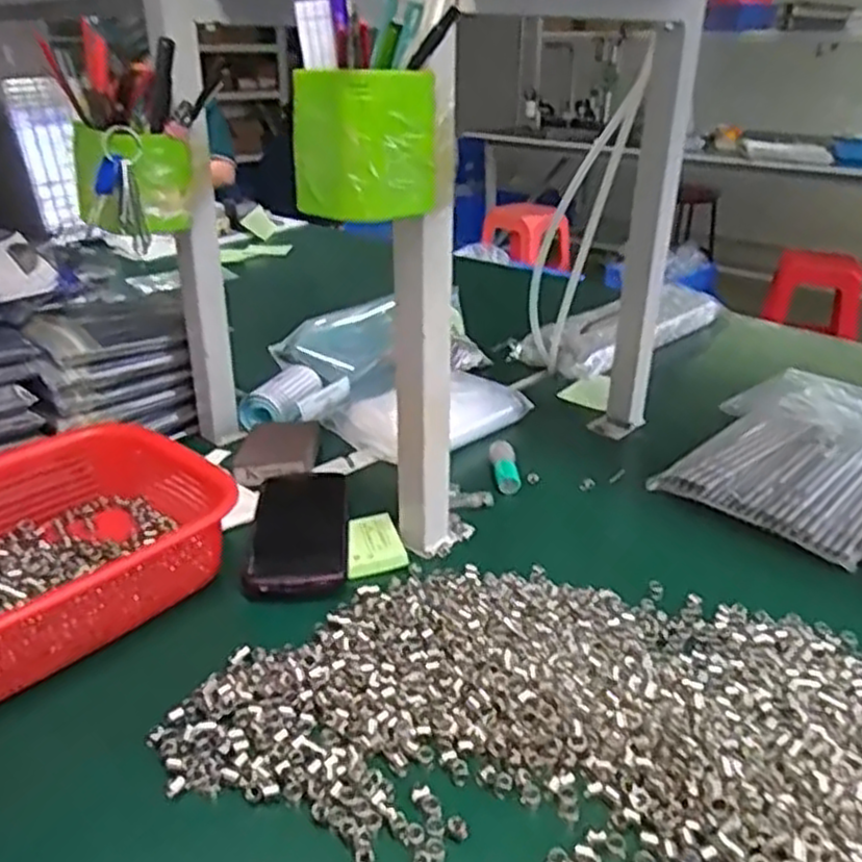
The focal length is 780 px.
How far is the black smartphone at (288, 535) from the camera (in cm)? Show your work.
Edges: (294, 474), (294, 597)
True size across the line of sight: about 10.2 cm
Apparent size = 597 - 474 = 123 px
Distance = focal length * true size / apparent size = 780 * 10.2 / 123 = 64.7 cm
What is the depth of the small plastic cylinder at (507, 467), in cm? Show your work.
Edges: (498, 440), (510, 495)
True size across the line of sight: about 5.5 cm
Apparent size = sqrt((510 - 498)^2 + (495 - 440)^2) = 56 px
Distance = focal length * true size / apparent size = 780 * 5.5 / 56 = 76.6 cm
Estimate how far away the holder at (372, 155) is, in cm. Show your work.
Edges: (366, 69), (366, 223)
True size across the line of sight: about 9.3 cm
Apparent size = 223 - 69 = 154 px
Distance = focal length * true size / apparent size = 780 * 9.3 / 154 = 47.1 cm
